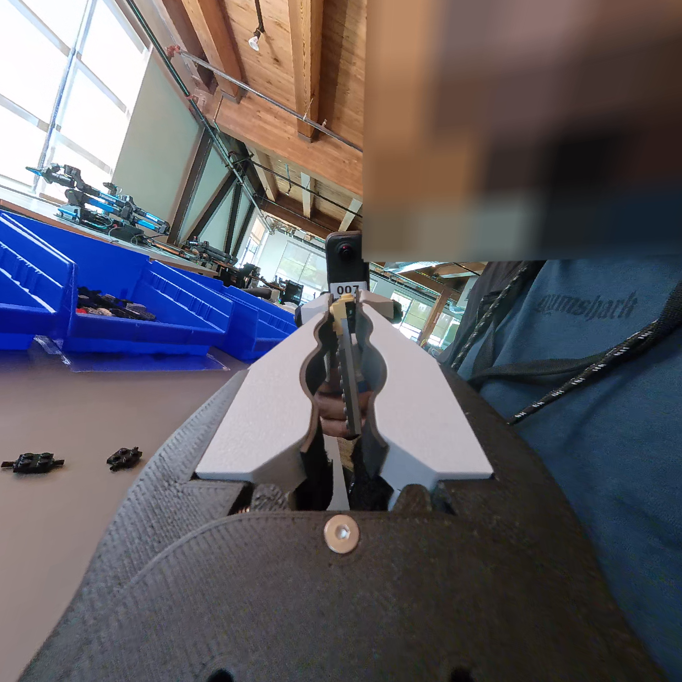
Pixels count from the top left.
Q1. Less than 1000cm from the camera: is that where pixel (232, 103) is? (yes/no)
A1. yes

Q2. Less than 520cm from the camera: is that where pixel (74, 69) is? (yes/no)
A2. yes

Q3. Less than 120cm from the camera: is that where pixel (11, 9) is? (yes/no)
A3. no

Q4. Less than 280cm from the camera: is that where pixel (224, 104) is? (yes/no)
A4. no

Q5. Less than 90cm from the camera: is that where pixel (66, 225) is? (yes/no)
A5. no

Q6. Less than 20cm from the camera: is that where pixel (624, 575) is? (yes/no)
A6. yes

